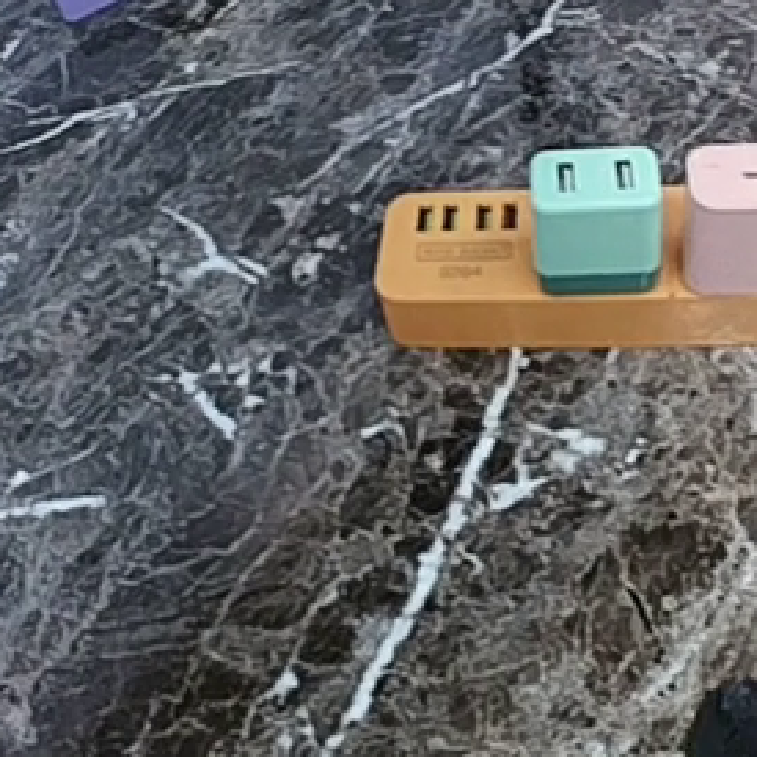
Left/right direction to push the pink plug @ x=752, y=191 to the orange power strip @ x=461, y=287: left.
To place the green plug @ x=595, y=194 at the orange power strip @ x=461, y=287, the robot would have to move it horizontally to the left in the image.
